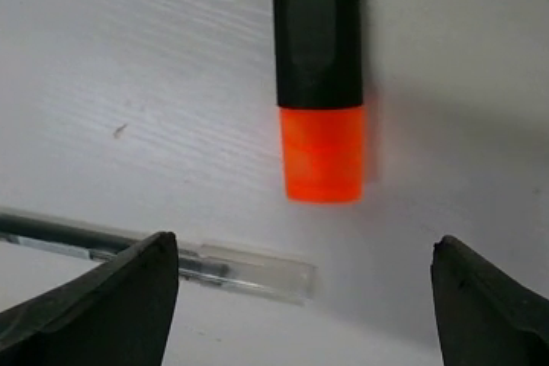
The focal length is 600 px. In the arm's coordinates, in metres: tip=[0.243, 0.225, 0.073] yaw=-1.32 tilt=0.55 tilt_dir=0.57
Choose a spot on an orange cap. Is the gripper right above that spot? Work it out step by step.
Orange cap: pixel (321, 139)
Going straight down, the gripper lands at: (335, 184)
Error right in the image ≈ -0.005 m
Error up in the image ≈ 0.015 m
Image right, in the arm's axes = (cos(yaw), sin(yaw)) = (cos(-1.32), sin(-1.32)) = (0.248, -0.969)
Image up, in the arm's axes = (-sin(yaw), cos(yaw)) = (0.969, 0.248)
Move = error right * image right + error up * image up = -0.005 * (0.248, -0.969) + 0.015 * (0.969, 0.248) = (0.013, 0.009) m
Target = tip + move = (0.243, 0.225) + (0.013, 0.009) = (0.256, 0.234) m
Distance to move = sqrt(0.013^2 + 0.009^2) = 0.016 m
Lined up (within 0.02 m)? 0.016 < 0.02, so yes
